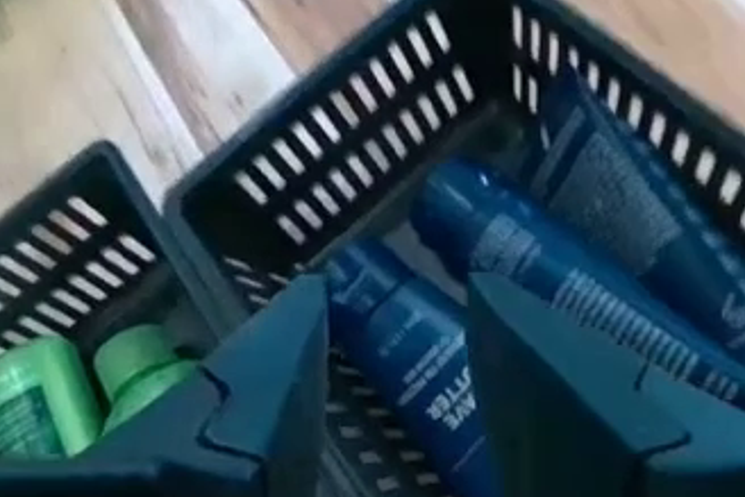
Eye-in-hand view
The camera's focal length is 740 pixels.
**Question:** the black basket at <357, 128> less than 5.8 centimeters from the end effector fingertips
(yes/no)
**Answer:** No

